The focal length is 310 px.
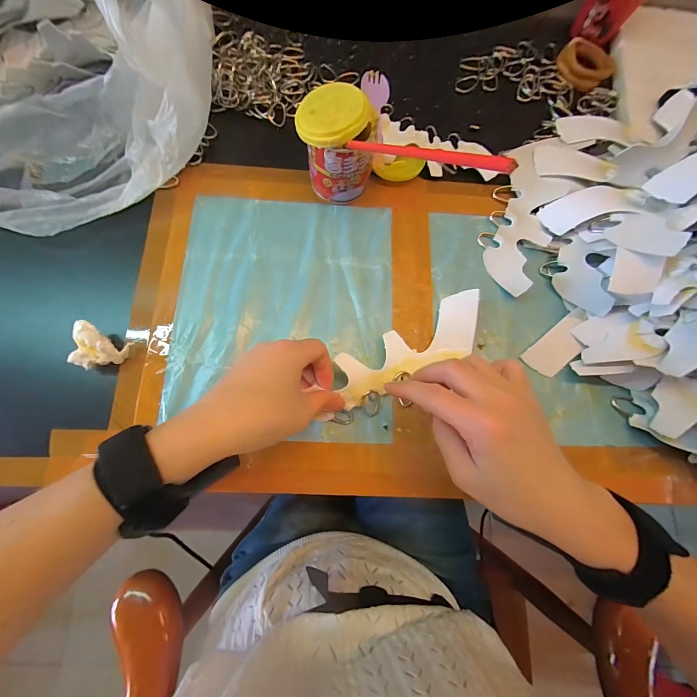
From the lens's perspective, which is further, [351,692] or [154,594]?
[154,594]

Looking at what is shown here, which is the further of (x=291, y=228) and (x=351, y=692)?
(x=291, y=228)

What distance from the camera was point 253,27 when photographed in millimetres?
390

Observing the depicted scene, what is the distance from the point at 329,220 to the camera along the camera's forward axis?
0.337m

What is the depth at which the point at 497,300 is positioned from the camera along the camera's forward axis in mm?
322

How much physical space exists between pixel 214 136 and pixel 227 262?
0.156m

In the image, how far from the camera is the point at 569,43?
0.390 meters

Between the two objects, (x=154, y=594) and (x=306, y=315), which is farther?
(x=154, y=594)

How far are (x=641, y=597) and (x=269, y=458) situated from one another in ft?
0.871

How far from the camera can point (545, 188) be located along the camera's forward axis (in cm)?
33.3

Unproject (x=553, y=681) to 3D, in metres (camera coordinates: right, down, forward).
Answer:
(0.495, 0.803, 0.757)

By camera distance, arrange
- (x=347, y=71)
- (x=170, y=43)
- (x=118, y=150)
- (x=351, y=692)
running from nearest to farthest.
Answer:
(x=351, y=692) → (x=170, y=43) → (x=118, y=150) → (x=347, y=71)

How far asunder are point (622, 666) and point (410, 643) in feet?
0.867

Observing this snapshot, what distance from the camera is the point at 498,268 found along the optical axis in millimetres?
326

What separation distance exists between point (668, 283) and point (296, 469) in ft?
1.157

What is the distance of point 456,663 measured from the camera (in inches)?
9.56

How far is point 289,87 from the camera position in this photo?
14.35 inches

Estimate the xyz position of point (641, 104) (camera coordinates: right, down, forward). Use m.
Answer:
(0.344, -0.287, 0.369)

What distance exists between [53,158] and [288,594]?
1.665ft

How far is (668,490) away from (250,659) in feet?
1.296

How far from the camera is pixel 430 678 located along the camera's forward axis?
0.230 meters

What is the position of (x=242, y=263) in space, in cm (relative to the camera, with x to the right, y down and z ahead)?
(-10.9, -8.7, 32.2)

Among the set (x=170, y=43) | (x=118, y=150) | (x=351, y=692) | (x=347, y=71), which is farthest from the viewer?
(x=347, y=71)
